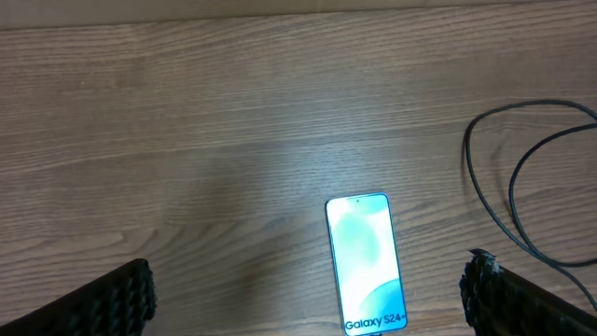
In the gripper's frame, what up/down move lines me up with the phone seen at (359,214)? 13.3 centimetres down.
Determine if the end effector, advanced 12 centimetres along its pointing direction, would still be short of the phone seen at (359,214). yes
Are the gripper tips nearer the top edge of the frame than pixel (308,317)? Yes.
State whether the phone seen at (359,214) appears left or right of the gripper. Right.
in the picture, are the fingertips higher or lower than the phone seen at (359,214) Lower.
